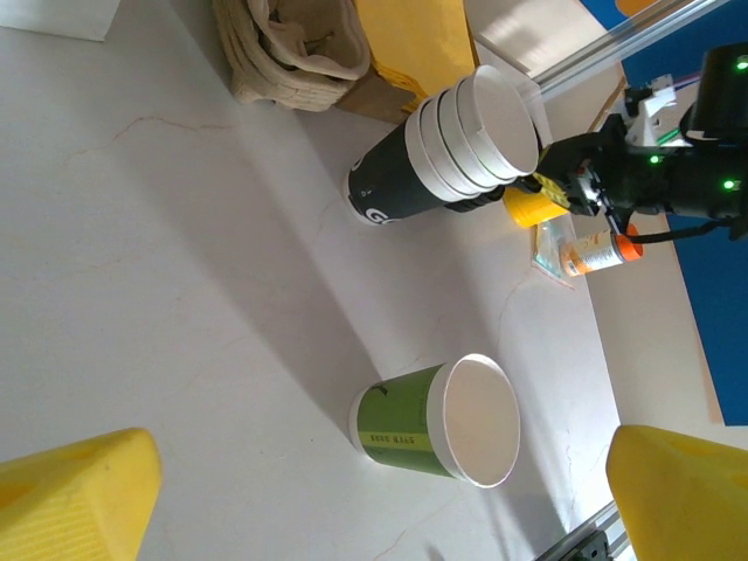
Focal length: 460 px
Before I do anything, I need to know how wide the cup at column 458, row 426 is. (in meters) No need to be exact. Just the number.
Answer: 0.08
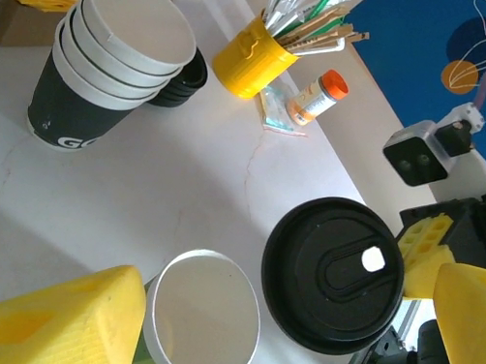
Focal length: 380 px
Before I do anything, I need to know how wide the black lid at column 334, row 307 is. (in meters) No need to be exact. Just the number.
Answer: 0.08
